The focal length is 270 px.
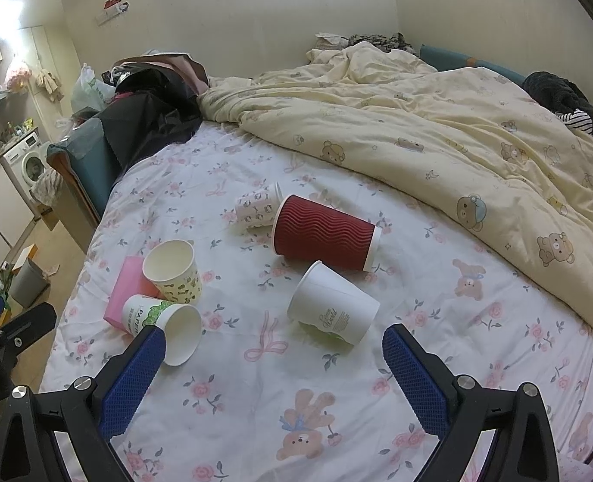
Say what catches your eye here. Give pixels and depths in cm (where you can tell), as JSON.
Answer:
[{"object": "small patterned cup", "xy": [256, 208], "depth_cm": 39.4}, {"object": "green-and-white cup", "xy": [164, 324]}, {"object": "yellow-patterned cup", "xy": [174, 271], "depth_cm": 28.9}, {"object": "cream bear-print duvet", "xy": [456, 137], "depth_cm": 46.6}, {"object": "white cup", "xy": [334, 305], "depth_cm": 25.0}, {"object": "pink box", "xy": [129, 286], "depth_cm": 28.9}]

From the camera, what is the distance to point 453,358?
229mm

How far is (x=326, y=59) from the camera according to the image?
1.07 metres

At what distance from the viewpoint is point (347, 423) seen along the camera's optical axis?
0.20m

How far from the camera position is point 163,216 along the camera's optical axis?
18.58 inches

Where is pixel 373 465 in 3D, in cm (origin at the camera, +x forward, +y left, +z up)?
(16.4, -7.4, -19.4)

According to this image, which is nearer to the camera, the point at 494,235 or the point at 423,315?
the point at 423,315

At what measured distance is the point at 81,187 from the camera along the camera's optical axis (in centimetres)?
45.4

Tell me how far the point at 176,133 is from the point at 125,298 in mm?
752

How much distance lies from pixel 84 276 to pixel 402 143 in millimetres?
621

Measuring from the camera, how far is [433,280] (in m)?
0.30

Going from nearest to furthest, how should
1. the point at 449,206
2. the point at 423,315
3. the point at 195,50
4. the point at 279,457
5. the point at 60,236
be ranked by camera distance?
1. the point at 279,457
2. the point at 423,315
3. the point at 449,206
4. the point at 195,50
5. the point at 60,236

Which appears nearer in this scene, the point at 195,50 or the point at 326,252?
the point at 326,252

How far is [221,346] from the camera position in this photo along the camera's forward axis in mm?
281

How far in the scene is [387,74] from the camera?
0.83m

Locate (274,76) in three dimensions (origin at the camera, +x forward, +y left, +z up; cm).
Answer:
(111.3, 8.9, 79.9)

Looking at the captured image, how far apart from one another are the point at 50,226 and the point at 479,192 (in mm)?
1409

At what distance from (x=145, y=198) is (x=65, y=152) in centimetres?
23.3
